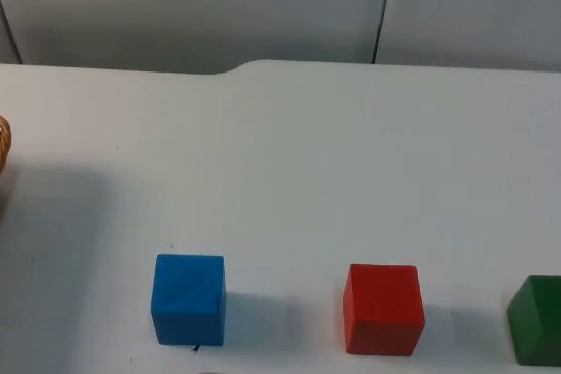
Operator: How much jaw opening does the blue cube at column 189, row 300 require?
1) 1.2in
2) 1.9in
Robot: 2
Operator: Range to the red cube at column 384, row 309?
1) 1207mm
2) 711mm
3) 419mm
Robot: 3
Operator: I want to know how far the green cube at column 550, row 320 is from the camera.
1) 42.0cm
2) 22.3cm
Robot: 1
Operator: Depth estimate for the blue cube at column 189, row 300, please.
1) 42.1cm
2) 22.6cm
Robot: 1
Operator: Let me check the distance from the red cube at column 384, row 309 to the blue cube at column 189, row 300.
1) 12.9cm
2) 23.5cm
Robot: 1
